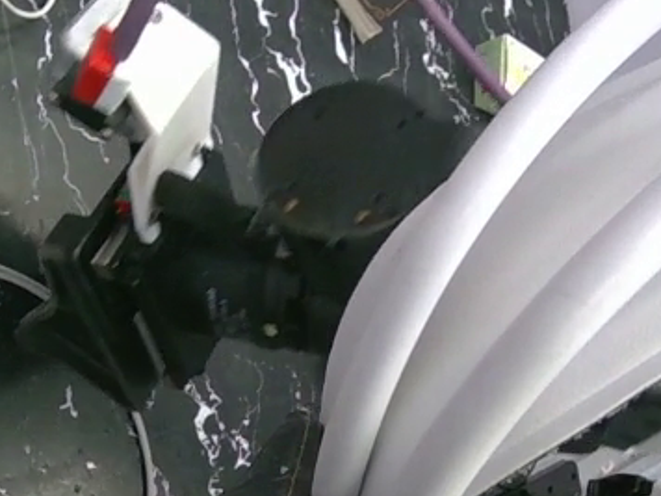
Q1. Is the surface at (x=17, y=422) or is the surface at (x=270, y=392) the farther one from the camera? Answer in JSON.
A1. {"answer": "surface at (x=270, y=392)"}

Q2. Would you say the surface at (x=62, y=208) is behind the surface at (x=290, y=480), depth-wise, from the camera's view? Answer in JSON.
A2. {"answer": true}

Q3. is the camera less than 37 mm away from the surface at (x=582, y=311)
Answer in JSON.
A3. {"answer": false}

